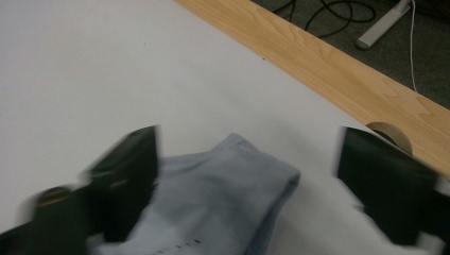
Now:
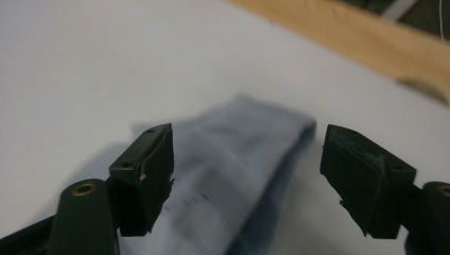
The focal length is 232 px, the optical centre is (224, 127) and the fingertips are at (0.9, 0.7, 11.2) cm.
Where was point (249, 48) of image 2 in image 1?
[242, 83]
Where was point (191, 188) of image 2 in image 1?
[184, 234]
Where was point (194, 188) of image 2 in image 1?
[187, 235]
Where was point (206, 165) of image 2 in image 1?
[198, 211]
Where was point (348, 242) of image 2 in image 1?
out of view
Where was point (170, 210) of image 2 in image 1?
[164, 253]
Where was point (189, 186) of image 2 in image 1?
[182, 232]
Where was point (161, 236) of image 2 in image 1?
out of view
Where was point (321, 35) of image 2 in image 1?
[307, 72]
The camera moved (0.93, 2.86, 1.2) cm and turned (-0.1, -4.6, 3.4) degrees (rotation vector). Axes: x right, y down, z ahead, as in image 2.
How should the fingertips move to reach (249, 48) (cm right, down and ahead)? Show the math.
Match in image 1: (242, 83)
Lens distortion: small
Without the rotation = (242, 83) rotated by (0.1, 4.6, -3.4) degrees = (258, 81)
Disparity in y = 81 - 48 = 33 px
Pixels from centre = 81 - 127 = -46 px
Depth = (focal length · move down - pixels from centre · move ahead) / disparity = (232 · 2.86 - (-46) · 1.2) / 33 = (663.52 - (-55.2)) / 33 = 718.72 / 33 = 21.8 cm
Right of the camera = (x - centre x) · depth / focal length = (249 - 224) · 21.8 / 232 = 2.3 cm
Down from the camera = (y - centre y) · depth / focal length = (48 - 127) · 21.8 / 232 = -7.4 cm
From the fingertips = (right, down, depth) - fingertips = (2.3, -7.4, 21.8) - (0.9, 0.7, 11.2) = (1.4, -8.1, 10.6) cm
Between the fingers? no
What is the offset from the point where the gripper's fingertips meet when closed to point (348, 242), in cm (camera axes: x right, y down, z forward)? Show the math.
Match in image 1: out of view, so can't triangulate
Estimated depth ≈ 14.1 cm
Right of the camera = (x - centre x) · depth / focal length = (348 - 224) · 14.1 / 232 = 7.5 cm
Down from the camera = (y - centre y) · depth / focal length = (242 - 127) · 14.1 / 232 = 7.0 cm
From the fingertips = (right, down, depth) - fingertips = (7.5, 7.0, 14.1) - (0.9, 0.7, 11.2) = (6.6, 6.3, 2.9) cm
Between the fingers? no
